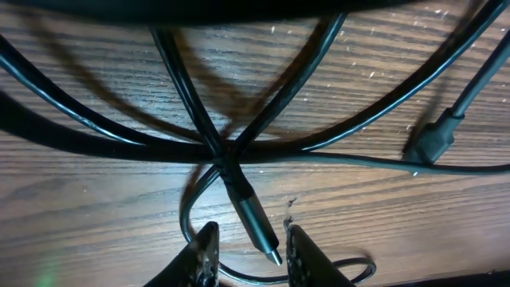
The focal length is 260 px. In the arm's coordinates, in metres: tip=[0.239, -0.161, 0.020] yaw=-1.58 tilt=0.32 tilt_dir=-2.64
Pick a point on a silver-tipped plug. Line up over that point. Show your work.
Silver-tipped plug: at (256, 223)
Spot straight below the gripper: (248, 207)
Error right in the picture ≈ 0.003 m
Error up in the picture ≈ -0.007 m
Picture right, in the arm's axes = (cos(yaw), sin(yaw)) = (cos(-1.58), sin(-1.58)) = (-0.009, -1.000)
Picture up, in the arm's axes = (-sin(yaw), cos(yaw)) = (1.000, -0.009)
Move = error right × picture right + error up × picture up = 0.003 × (-0.009, -1.000) + (-0.007) × (1.000, -0.009) = (-0.007, -0.003) m
Goal = tip + move = (0.239, -0.161) + (-0.007, -0.003) = (0.232, -0.164) m
Distance to move = √((-0.007)² + (-0.003)²) = 0.008 m
Lined up before the move (within 0.02 m)? 0.008 < 0.02, so yes
